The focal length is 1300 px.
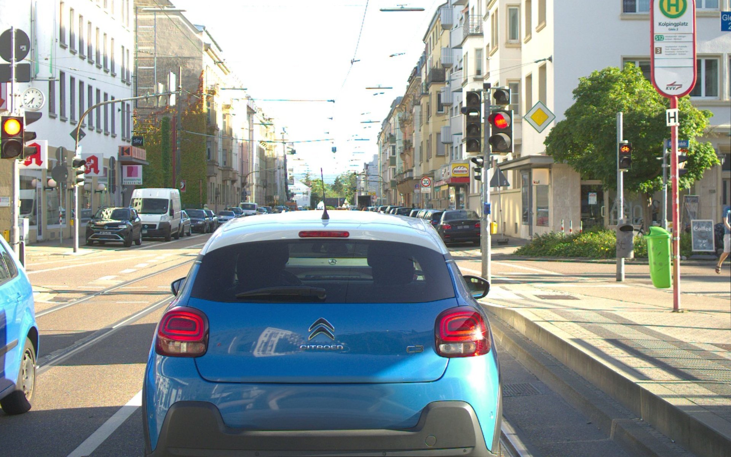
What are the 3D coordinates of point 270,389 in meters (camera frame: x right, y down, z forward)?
(-0.41, 0.72, 5.74)

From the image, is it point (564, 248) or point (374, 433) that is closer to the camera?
point (374, 433)

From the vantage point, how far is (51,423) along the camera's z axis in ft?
29.9

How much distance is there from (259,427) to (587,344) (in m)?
6.15

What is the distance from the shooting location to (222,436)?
226 inches

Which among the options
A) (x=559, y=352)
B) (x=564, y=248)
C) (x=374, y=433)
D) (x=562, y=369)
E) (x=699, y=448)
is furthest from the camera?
(x=564, y=248)

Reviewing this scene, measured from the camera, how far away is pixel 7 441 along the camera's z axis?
8.50 metres

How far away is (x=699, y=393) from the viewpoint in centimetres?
842

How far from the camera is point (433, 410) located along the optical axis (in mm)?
5739

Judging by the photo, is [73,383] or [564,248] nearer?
[73,383]

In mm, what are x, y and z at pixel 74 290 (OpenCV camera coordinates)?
(-5229, 1189, 23637)

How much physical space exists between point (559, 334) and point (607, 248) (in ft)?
89.1

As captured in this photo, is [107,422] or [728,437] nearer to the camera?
[728,437]

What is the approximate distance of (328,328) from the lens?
19.1ft

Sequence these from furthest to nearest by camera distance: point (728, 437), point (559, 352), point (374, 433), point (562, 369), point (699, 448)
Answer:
point (559, 352) → point (562, 369) → point (699, 448) → point (728, 437) → point (374, 433)

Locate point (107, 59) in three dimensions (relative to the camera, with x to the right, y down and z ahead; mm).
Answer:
(-12496, -7965, 63667)

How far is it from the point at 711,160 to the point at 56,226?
26816mm

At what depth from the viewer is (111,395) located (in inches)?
408

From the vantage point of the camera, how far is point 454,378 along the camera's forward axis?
19.2ft

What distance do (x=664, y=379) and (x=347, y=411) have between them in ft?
13.2

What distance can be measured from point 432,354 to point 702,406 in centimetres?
276

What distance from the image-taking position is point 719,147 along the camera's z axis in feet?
130

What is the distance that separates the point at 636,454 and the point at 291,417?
2.95 m
